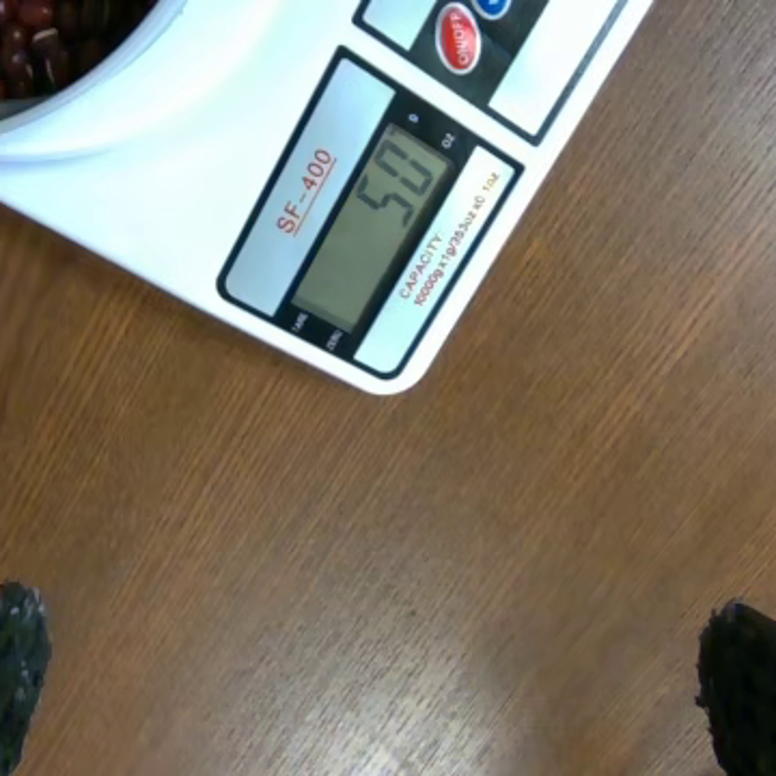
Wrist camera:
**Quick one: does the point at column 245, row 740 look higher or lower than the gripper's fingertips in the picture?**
lower

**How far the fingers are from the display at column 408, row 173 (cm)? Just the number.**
12.2

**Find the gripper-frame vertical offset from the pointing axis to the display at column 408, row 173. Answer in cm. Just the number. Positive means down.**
-4.3

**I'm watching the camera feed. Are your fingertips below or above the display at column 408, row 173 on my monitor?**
below

